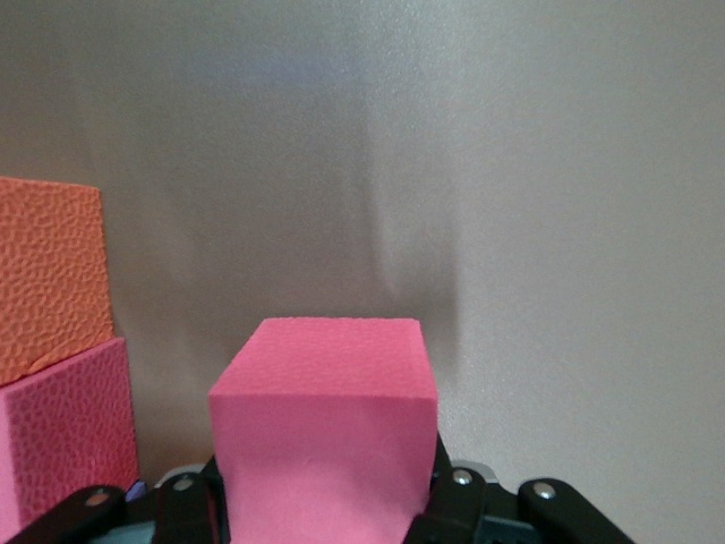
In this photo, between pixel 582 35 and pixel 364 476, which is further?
pixel 582 35

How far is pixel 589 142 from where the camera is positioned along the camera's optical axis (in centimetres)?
17.0

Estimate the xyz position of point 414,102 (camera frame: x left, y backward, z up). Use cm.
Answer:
(-1.9, -16.9, 6.6)

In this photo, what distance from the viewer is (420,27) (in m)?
0.166

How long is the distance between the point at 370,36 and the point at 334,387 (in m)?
0.132

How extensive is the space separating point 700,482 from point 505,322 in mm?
109

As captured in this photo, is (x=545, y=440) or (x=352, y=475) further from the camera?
(x=545, y=440)

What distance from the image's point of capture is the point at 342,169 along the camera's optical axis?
0.561 ft

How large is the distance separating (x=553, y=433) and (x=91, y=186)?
0.212m

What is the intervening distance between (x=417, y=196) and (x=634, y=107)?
9.1 centimetres

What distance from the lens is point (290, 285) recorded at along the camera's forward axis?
0.574 ft

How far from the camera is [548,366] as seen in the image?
17.8 centimetres

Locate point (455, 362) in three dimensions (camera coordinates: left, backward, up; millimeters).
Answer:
(-37, -178, -36)

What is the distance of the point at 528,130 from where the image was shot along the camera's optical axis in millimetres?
170

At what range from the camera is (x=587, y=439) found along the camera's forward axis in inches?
7.14

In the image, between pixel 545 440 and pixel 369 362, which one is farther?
pixel 545 440

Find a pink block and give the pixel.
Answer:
[322,436]

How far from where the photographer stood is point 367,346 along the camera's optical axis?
0.140 m
